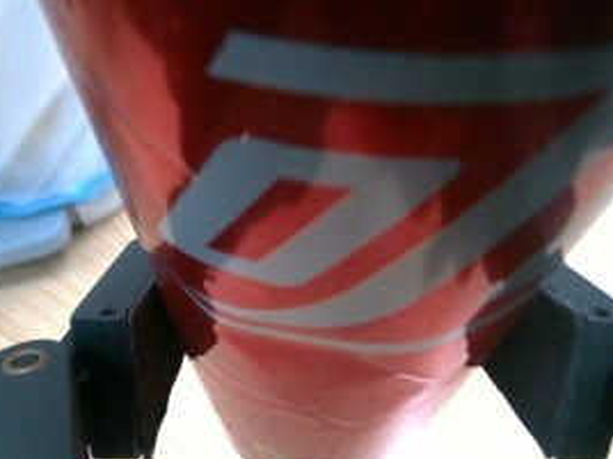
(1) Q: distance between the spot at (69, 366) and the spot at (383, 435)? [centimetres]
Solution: 5.2 centimeters.
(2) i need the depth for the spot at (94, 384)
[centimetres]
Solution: 7.2 centimeters.
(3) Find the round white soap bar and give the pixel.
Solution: I can't see the round white soap bar here.
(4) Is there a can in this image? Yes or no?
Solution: Yes.
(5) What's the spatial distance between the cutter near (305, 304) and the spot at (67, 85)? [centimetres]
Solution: No cutter in view, so I can't say.
